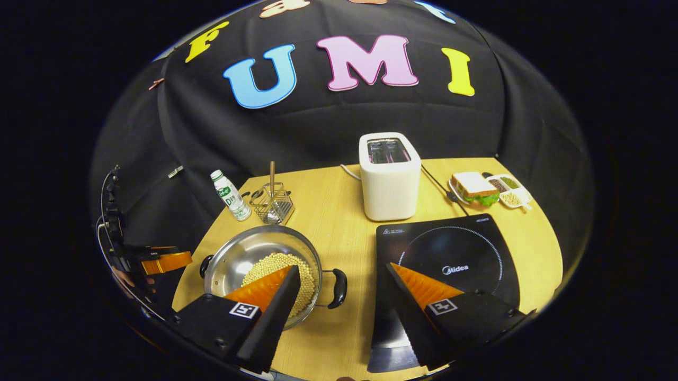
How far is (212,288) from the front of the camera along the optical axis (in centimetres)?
21.9

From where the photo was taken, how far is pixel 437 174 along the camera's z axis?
0.493 meters

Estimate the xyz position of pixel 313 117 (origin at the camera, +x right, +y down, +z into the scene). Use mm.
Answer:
(-102, -350, 603)

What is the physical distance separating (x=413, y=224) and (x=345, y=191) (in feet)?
0.839

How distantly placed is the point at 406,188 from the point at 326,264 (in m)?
0.238

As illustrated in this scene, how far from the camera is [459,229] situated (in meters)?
0.264

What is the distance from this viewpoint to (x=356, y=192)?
0.507m

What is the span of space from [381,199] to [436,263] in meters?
0.183

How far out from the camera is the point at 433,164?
0.544 meters

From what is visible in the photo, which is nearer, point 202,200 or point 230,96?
point 230,96

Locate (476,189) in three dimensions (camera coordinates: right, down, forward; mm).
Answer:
(356, -16, 333)

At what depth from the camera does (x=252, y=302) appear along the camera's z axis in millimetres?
76

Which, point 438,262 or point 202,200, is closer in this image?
point 438,262

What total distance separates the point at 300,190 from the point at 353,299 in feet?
1.399

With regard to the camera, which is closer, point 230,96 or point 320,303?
point 320,303

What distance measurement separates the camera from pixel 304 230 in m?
0.417

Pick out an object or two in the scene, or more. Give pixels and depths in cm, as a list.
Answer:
- induction cooktop (450,260): 22.1 cm

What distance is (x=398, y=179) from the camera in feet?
1.000
